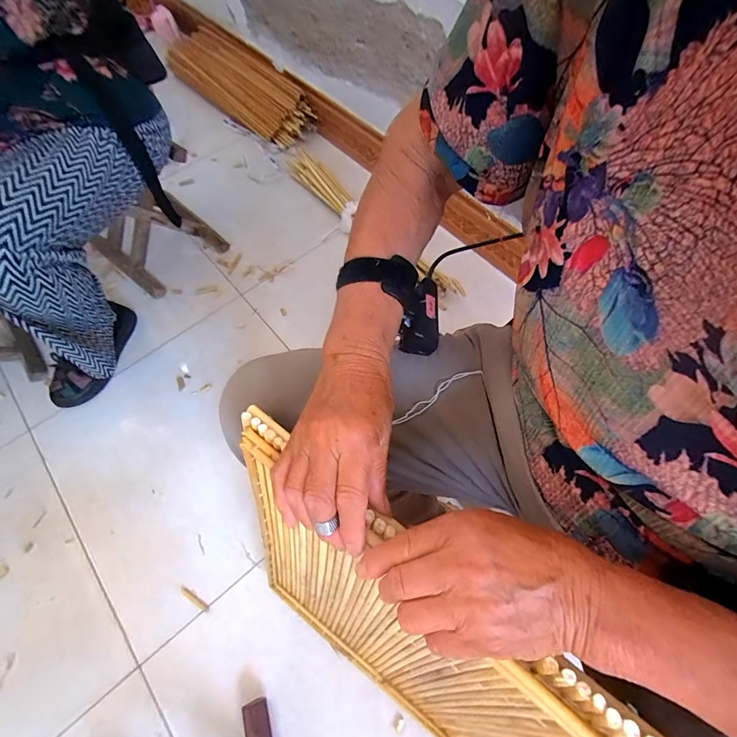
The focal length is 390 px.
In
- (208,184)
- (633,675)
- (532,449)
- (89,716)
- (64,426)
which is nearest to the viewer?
(633,675)

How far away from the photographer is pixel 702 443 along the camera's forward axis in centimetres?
18.8

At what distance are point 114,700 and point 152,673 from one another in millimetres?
54

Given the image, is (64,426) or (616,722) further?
(64,426)

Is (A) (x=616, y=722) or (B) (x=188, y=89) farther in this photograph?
(B) (x=188, y=89)

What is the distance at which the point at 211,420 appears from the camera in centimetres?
74.9

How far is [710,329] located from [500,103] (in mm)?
164

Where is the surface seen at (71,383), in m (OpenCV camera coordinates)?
(-0.562, 0.028, 0.729)

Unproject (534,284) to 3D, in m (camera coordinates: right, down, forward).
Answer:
(0.107, -0.054, 0.248)

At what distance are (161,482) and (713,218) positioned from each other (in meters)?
0.790

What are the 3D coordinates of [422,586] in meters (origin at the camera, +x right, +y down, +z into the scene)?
(0.031, 0.125, 0.221)

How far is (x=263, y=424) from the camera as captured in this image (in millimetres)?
301

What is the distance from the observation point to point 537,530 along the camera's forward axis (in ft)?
0.753

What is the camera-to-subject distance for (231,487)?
698 mm

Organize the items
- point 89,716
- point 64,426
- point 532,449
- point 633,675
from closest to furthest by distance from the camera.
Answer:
point 633,675, point 532,449, point 89,716, point 64,426

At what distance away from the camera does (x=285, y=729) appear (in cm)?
55.0

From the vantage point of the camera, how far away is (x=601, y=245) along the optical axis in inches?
7.78

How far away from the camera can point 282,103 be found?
98.6cm

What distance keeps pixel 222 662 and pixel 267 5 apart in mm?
1288

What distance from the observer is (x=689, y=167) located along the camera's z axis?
155 millimetres

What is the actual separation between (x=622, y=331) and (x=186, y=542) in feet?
2.325

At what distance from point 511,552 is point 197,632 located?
1.969 ft

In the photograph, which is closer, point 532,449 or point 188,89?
point 532,449
